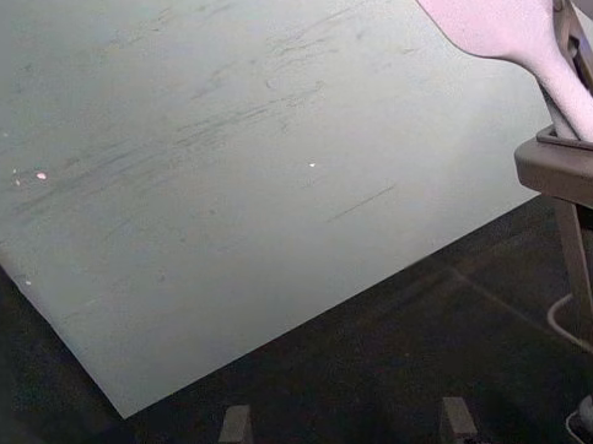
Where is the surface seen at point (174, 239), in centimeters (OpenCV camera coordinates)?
(-16.6, 2.5, 67.5)

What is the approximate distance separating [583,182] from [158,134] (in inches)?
22.12

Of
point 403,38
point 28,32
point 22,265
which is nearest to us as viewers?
point 28,32

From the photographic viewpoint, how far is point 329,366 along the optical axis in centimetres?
36.7

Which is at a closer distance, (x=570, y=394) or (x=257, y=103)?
(x=570, y=394)

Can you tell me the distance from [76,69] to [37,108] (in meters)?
0.07

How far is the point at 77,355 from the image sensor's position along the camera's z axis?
0.68 meters

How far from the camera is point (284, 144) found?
0.68m

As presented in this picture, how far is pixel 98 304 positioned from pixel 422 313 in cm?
47.5

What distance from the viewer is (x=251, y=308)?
737mm

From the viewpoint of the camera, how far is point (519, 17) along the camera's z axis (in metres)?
0.15

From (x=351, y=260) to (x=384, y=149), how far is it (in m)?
0.18

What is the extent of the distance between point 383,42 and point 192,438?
0.56 m

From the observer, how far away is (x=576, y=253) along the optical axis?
176 millimetres

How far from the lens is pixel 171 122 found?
63.0 centimetres

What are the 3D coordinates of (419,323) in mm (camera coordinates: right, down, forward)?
(95, 78, 367)

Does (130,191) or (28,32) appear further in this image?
(130,191)

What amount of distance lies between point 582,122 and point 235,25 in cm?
53.7

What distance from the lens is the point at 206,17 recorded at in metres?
0.60

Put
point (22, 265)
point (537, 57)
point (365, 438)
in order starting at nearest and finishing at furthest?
point (537, 57) < point (365, 438) < point (22, 265)

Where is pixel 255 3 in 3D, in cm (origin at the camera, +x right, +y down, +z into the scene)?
(-5.0, -27.6, 61.5)

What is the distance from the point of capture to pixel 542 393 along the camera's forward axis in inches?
10.82

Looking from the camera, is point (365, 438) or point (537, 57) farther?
point (365, 438)
